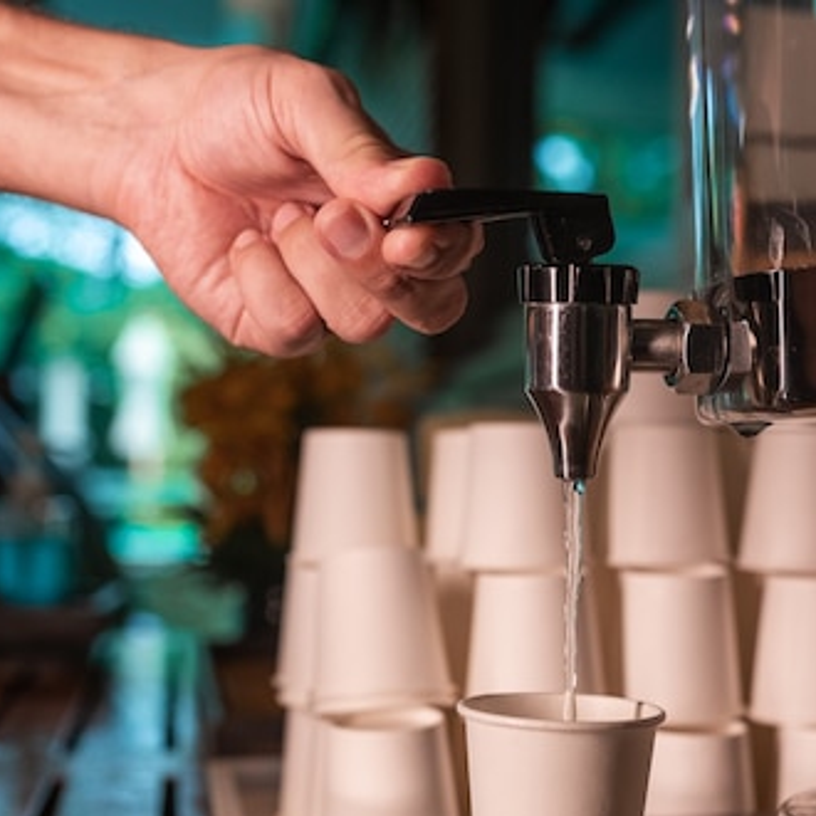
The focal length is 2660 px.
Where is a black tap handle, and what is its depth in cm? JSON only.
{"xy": [545, 211], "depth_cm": 92.1}
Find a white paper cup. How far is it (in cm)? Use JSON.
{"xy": [557, 804], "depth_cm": 92.2}
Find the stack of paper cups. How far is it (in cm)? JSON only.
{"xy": [359, 646], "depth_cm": 120.5}
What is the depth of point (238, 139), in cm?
111.7
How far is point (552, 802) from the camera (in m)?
0.922
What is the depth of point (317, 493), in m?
1.385
